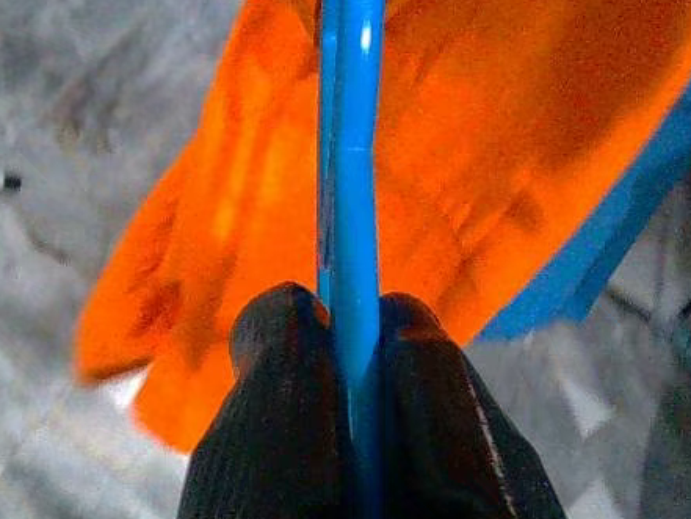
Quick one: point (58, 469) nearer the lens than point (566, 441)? yes
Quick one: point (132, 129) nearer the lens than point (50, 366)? no
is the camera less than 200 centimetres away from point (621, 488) yes
